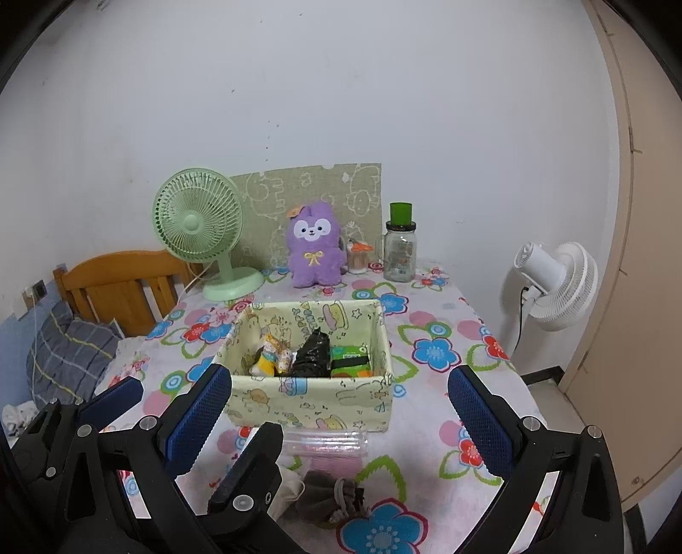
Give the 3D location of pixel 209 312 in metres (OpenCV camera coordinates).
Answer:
(-0.293, 0.047, 0.545)

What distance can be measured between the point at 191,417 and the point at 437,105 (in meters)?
0.779

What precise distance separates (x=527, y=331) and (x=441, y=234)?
24.84 inches

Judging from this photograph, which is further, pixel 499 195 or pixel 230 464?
pixel 499 195

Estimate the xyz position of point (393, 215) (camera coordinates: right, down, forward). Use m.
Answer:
(0.123, -0.172, 0.564)

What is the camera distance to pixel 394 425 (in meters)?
0.280

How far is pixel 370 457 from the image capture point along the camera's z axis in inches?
9.68

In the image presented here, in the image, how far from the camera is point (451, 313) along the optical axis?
48.4 centimetres

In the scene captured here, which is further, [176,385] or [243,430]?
[176,385]

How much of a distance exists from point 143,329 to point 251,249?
23.56 inches

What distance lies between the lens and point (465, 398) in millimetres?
89

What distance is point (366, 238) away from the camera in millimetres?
716

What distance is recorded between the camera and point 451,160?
60.8cm

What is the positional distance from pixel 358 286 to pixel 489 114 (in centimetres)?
63.2

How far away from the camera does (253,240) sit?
71.6 cm

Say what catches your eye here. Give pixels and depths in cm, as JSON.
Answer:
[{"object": "yellow plush", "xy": [270, 359], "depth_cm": 32.8}, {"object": "cartoon-print fabric basket", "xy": [311, 404], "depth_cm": 24.7}]

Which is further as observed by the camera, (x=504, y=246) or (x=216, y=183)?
(x=504, y=246)

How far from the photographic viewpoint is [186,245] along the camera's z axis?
19.06 inches
